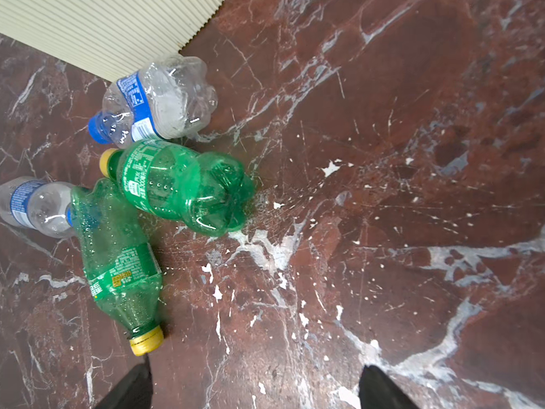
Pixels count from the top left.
the surface at (376, 401) observed depth: 8 cm
depth excess of the yellow cap near (148, 344) over the surface at (505, 405): 8 cm
est. distance the yellow cap near (148, 344) to the surface at (428, 328): 23 cm
